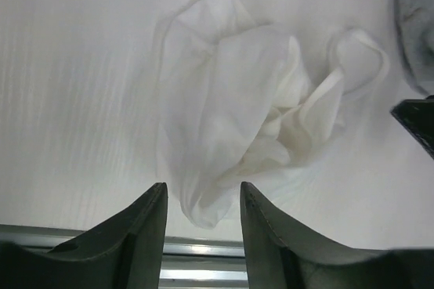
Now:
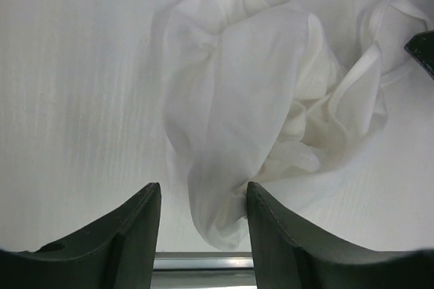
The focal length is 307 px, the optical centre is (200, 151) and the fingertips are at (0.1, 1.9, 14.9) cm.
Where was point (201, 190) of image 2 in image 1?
[188, 177]
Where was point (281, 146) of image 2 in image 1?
[259, 142]
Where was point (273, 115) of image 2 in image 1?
[254, 117]
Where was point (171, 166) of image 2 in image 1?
[160, 154]
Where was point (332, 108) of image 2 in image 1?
[302, 116]
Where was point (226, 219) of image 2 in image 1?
[208, 201]
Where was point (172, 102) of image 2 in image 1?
[168, 98]
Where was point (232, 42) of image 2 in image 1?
[225, 52]
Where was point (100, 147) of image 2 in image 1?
[97, 133]
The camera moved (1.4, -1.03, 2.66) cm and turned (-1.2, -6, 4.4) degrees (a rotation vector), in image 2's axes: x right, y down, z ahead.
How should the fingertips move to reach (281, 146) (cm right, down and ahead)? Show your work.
In image 1: (259, 142)
Lens distortion: small, but there's too little parallax to triangulate reliably
Depth by eye ≈ 17.7 cm
Right of the camera = (x - centre x) × depth / focal length = (281 - 200) × 17.7 / 307 = 4.7 cm
Down from the camera = (y - centre y) × depth / focal length = (146 - 151) × 17.7 / 307 = -0.3 cm
Offset = (right, down, depth) - fingertips = (4.7, -0.3, 17.7) - (0.1, 1.9, 14.9) = (4.6, -2.2, 2.8) cm
Is that point where the fingertips would close? no
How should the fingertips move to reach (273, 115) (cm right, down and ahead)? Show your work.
In image 1: (254, 117)
Lens distortion: small
With the camera's turn undone = (254, 117) rotated by (1.2, 6, -4.4) degrees = (285, 104)
Disparity in x = 285 - 273 = 12 px
Pixels from centre = 285 - 200 = 85 px
Depth = (focal length × move right - pixels from centre × move ahead) / disparity = (307 × 1.4 - 85 × 2.66) / 12 = (429.8 - 226.1) / 12 = 203.7 / 12 = 17.0 cm
Right of the camera = (x - centre x) × depth / focal length = (273 - 200) × 17.0 / 307 = 4.0 cm
Down from the camera = (y - centre y) × depth / focal length = (115 - 151) × 17.0 / 307 = -2.0 cm
Offset = (right, down, depth) - fingertips = (4.0, -2.0, 17.0) - (0.1, 1.9, 14.9) = (3.9, -3.9, 2.1) cm
Is that point where the fingertips would close? no
